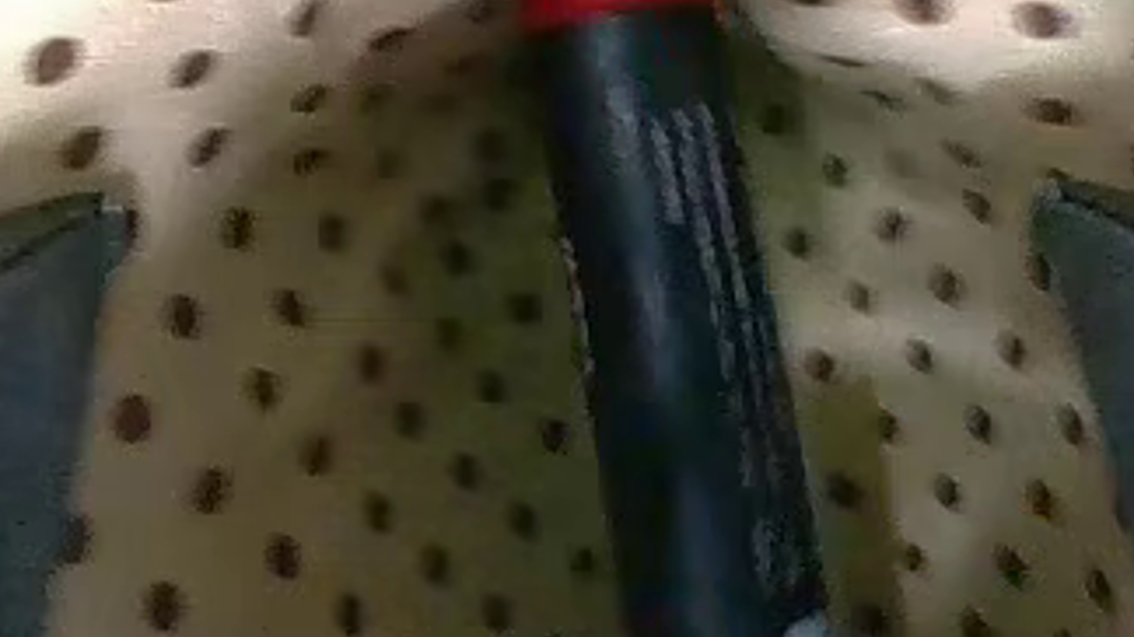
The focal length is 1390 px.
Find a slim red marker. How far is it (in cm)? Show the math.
Pixel: (656, 337)
Edges: (589, 378), (778, 345)
Apparent size = √((778 − 589)² + (378 − 345)²) = 192 px
True size ≈ 1.7 cm
Depth = focal length × true size / apparent size = 1390 × 1.7 / 192 = 12.3 cm
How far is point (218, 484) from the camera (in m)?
0.115
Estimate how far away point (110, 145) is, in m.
0.100
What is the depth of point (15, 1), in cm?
8.7
